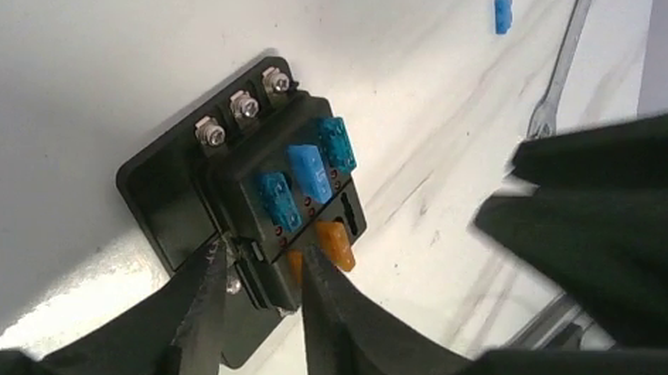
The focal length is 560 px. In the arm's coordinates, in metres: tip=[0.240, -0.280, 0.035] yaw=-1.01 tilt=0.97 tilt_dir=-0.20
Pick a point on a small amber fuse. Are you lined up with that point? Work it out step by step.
Small amber fuse: at (330, 231)
Going straight down, the gripper lands at: (214, 240)
Gap right in the picture ≈ 0.034 m
Gap up in the picture ≈ -0.002 m
Picture right, in the arm's axes = (cos(yaw), sin(yaw)) = (cos(-1.01), sin(-1.01)) = (0.532, -0.847)
Picture up, in the arm's axes = (-sin(yaw), cos(yaw)) = (0.847, 0.532)
Move = gap right × picture right + gap up × picture up = 0.034 × (0.532, -0.847) + (-0.002) × (0.847, 0.532) = (0.016, -0.030) m
Target = tip + move = (0.240, -0.280) + (0.016, -0.030) = (0.256, -0.310) m
Length of the move = √(0.016² + (-0.030)²) = 0.034 m
Lined up (within 0.02 m)? 0.034 ≥ 0.02, so no
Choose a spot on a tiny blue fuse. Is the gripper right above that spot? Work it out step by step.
Tiny blue fuse: at (504, 0)
Going straight down, the gripper lands at: (214, 240)
Gap right in the picture ≈ 0.196 m
Gap up in the picture ≈ 0.077 m
Picture right, in the arm's axes = (cos(yaw), sin(yaw)) = (cos(-1.01), sin(-1.01)) = (0.532, -0.847)
Picture up, in the arm's axes = (-sin(yaw), cos(yaw)) = (0.847, 0.532)
Move = gap right × picture right + gap up × picture up = 0.196 × (0.532, -0.847) + 0.077 × (0.847, 0.532) = (0.169, -0.125) m
Target = tip + move = (0.240, -0.280) + (0.169, -0.125) = (0.409, -0.405) m
Length of the move = √(0.169² + (-0.125)²) = 0.210 m
Lined up (within 0.02 m)? 0.210 ≥ 0.02, so no
